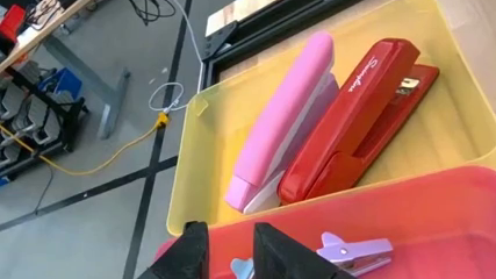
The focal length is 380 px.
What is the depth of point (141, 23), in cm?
351.6
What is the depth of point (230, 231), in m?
0.30
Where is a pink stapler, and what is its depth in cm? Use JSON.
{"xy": [281, 121], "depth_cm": 33.1}
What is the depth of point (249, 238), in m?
0.30
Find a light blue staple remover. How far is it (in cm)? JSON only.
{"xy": [352, 250], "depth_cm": 26.3}
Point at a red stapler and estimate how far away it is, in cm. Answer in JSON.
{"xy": [352, 115], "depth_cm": 30.0}
